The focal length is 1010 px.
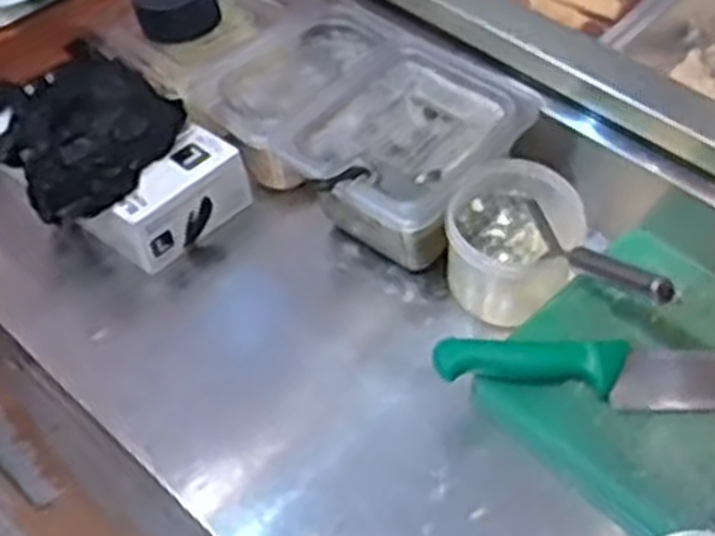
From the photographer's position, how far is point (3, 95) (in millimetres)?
910

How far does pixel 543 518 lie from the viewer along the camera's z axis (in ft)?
2.230

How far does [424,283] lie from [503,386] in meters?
0.145

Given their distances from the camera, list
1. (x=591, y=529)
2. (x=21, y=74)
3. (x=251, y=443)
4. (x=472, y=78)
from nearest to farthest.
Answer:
(x=591, y=529) < (x=251, y=443) < (x=472, y=78) < (x=21, y=74)

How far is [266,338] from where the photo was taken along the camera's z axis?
0.832 meters

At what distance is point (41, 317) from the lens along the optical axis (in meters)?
0.859

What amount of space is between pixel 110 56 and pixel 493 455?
491 mm

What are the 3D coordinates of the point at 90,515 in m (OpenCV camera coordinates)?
(-0.385, 0.363, 1.575)

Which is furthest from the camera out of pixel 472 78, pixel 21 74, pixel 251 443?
pixel 21 74

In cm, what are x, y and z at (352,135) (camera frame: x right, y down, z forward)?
(-0.3, -10.6, 81.4)

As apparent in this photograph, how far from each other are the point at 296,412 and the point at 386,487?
0.320 ft

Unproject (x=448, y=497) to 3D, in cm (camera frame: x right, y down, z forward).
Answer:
(6.3, 15.7, 69.6)

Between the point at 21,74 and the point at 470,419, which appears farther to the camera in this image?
the point at 21,74

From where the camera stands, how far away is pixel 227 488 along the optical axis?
0.717 metres

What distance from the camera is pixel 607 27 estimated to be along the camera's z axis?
34.27 inches

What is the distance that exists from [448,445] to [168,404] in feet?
0.703

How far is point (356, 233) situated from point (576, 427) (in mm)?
268

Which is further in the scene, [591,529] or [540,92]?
[540,92]

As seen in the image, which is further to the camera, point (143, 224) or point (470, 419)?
point (143, 224)

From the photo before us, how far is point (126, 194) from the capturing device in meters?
0.850

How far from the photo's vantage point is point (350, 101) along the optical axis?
0.847 metres

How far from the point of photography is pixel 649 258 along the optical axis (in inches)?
31.40

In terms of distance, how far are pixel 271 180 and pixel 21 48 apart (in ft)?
0.810
